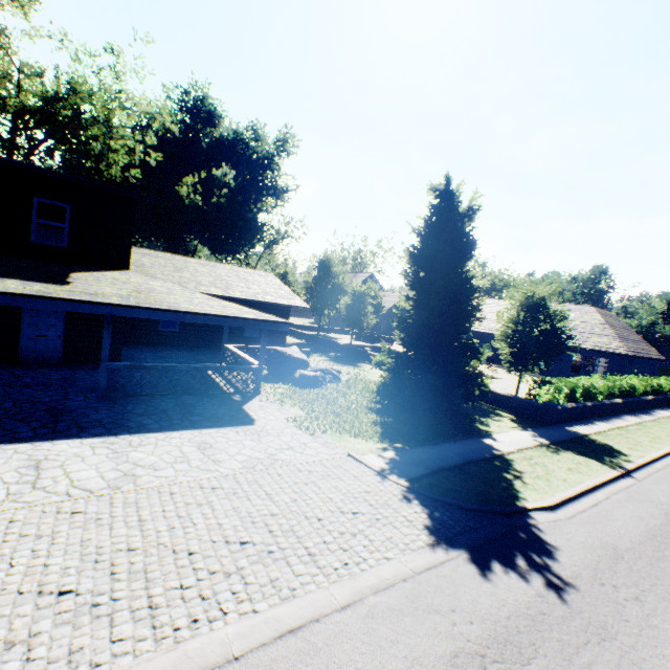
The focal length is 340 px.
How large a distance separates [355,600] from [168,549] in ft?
8.78

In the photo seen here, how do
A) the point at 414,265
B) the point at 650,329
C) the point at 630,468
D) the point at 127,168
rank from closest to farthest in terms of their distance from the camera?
the point at 630,468 < the point at 414,265 < the point at 127,168 < the point at 650,329

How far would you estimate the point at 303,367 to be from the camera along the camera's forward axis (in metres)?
16.4

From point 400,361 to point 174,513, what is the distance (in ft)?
32.9

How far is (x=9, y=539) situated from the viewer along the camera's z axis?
453 cm

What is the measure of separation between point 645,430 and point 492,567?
1644 centimetres

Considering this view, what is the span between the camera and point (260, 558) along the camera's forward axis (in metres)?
4.82

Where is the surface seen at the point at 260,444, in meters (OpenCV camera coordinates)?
(-1.93, 2.82, 8.65)

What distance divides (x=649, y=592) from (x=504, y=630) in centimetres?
311

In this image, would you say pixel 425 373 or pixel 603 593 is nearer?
pixel 603 593

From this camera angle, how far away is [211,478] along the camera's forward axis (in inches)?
265

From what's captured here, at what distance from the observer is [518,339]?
54.6ft

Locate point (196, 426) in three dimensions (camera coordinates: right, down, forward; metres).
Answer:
(-3.79, 2.50, 9.16)

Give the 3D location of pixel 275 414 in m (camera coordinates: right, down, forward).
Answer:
(-1.96, 2.61, 11.08)

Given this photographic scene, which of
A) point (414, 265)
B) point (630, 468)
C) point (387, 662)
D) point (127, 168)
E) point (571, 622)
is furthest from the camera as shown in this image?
point (127, 168)

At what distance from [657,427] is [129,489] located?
917 inches

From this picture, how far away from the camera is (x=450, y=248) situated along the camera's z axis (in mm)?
14258

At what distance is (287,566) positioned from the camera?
4758mm

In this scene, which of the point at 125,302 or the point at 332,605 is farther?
the point at 125,302

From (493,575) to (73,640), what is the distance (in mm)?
5477

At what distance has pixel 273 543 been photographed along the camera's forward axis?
5.14m

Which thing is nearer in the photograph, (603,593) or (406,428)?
(603,593)

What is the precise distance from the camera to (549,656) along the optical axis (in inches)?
158
